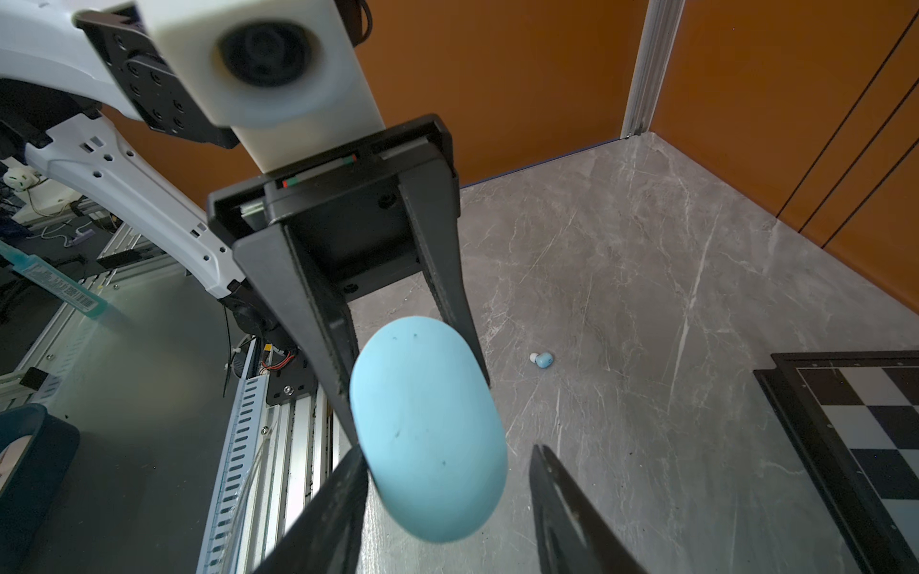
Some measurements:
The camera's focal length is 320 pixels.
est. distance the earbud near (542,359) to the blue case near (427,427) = 34.8 centimeters.
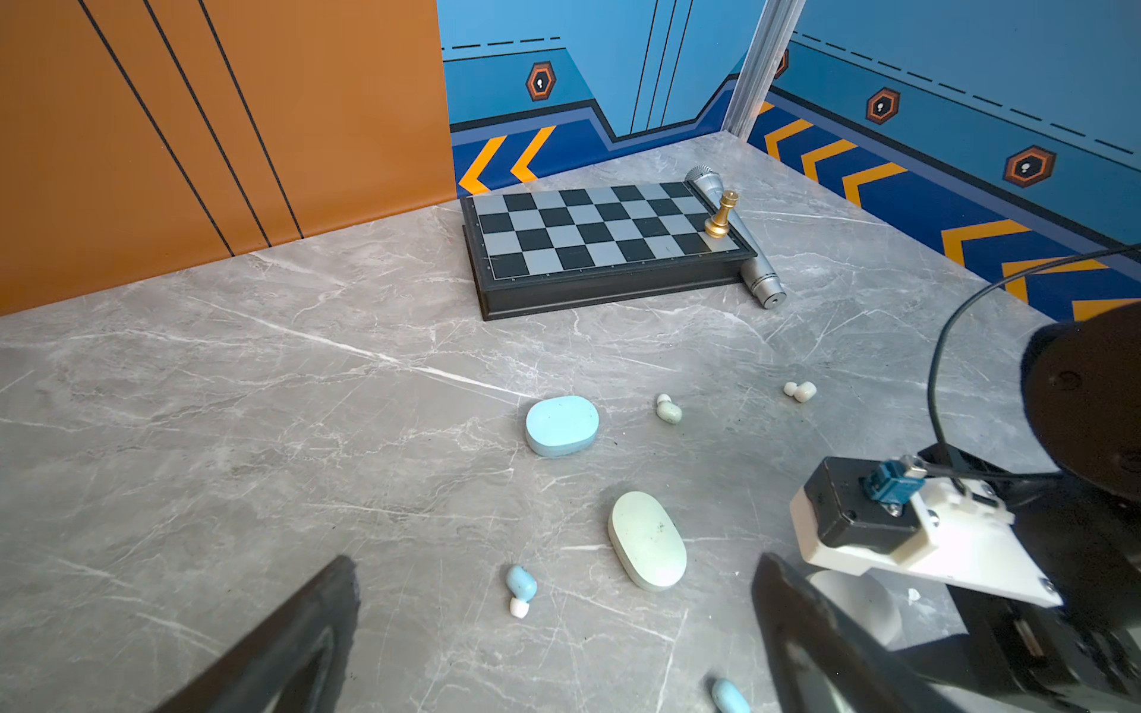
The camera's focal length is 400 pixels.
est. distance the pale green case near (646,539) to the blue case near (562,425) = 9.7 centimeters.
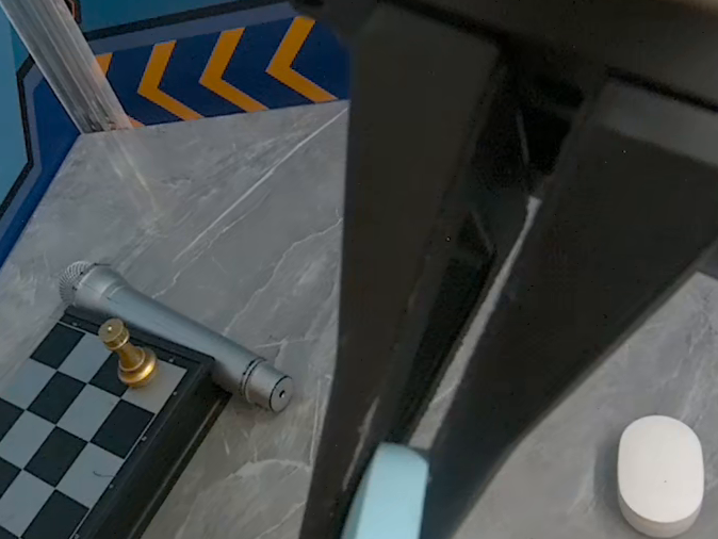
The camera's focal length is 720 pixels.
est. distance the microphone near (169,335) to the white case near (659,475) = 33.2 centimeters.
